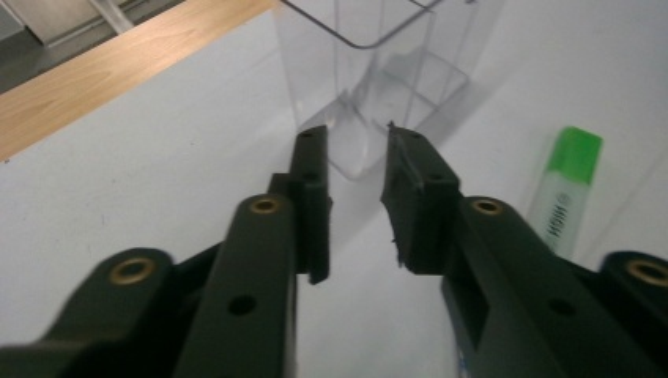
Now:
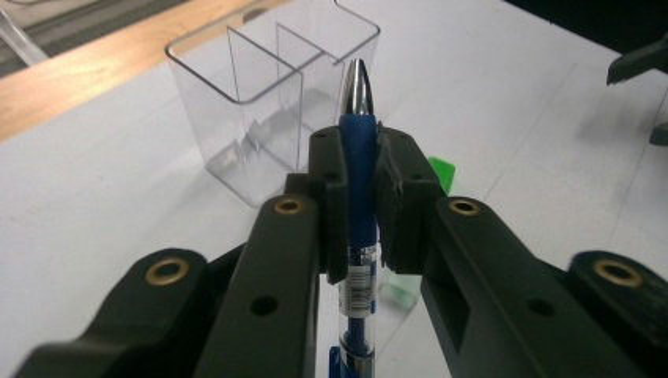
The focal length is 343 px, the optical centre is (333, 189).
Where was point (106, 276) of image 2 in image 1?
[199, 247]
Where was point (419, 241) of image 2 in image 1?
on the gripper
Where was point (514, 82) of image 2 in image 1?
out of view
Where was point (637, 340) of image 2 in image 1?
on the gripper
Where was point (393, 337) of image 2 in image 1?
hidden
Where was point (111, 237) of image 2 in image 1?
[203, 205]
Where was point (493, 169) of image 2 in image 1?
[655, 142]
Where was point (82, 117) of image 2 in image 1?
[173, 79]
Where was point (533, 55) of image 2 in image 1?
out of view
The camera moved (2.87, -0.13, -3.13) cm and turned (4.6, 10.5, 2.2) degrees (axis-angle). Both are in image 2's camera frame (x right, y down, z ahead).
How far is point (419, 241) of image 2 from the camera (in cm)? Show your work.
Same point in image 1: it moves with the camera, so can't triangulate
Depth by eye ≈ 8.2 cm
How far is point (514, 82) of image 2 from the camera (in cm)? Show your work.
Same point in image 1: out of view, so can't triangulate
Depth by eye ≈ 36.1 cm
